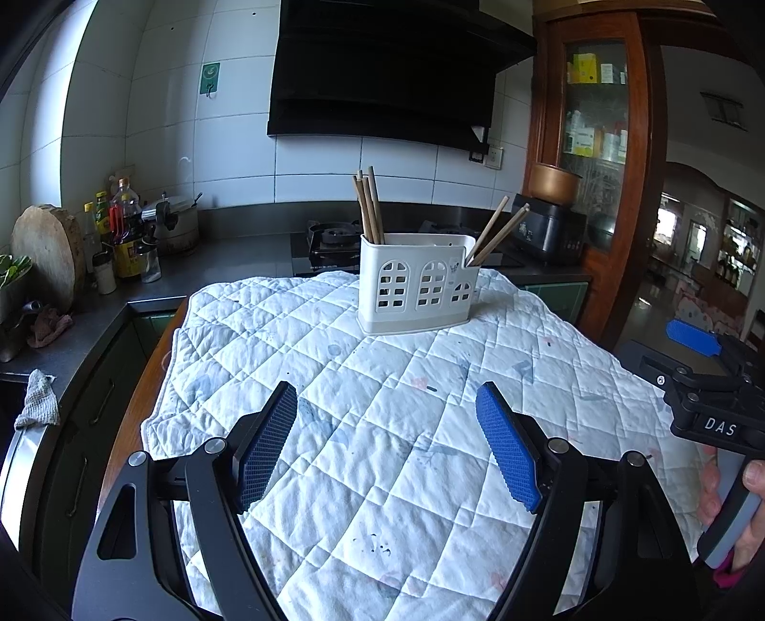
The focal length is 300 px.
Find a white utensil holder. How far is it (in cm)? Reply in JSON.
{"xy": [415, 285], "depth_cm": 43.2}
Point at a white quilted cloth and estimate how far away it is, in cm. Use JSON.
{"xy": [388, 512], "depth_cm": 20.6}
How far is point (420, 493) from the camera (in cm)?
22.5
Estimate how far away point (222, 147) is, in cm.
84.7
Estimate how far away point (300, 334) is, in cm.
43.6
